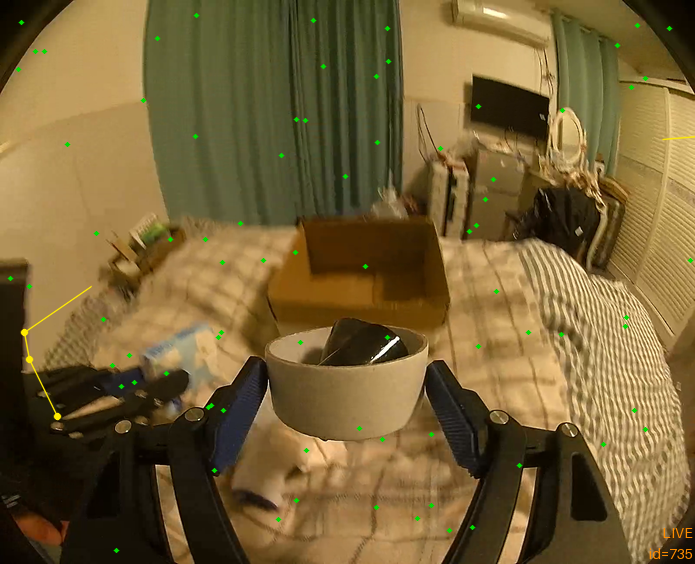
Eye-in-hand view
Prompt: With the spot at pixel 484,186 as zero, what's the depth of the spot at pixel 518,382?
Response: -142.9 centimeters

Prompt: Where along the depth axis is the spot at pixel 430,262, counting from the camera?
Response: 41.2 centimeters

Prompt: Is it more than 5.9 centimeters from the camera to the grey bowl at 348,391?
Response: yes

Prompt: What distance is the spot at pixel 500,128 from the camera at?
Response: 165.0 centimeters

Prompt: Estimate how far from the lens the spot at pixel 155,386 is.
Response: 13.0 centimeters

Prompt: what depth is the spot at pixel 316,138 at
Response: 208.7 centimeters

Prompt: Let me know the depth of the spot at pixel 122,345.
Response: 28.1 centimeters

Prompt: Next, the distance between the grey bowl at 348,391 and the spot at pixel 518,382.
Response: 25.4 centimeters

